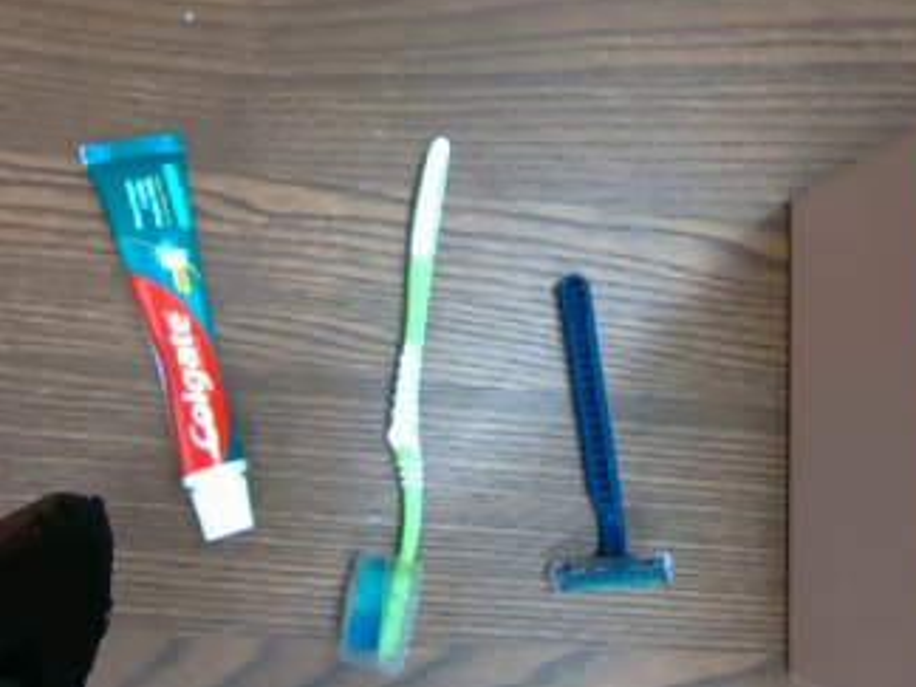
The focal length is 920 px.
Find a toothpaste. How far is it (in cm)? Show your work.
Location: (134, 165)
Edges: (128, 140), (251, 528)
Size in pixels = √((251 − 128)² + (528 − 140)²) = 407 px
Physical size ≈ 14.3 cm
Distance from the camera = focal length × physical size ÷ size in pixels = 920 × 14.3 ÷ 407 = 32.3 cm
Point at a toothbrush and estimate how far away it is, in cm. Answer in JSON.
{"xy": [385, 578], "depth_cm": 31.0}
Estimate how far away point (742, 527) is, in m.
0.348
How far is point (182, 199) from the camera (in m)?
0.327
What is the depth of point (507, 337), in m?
0.348
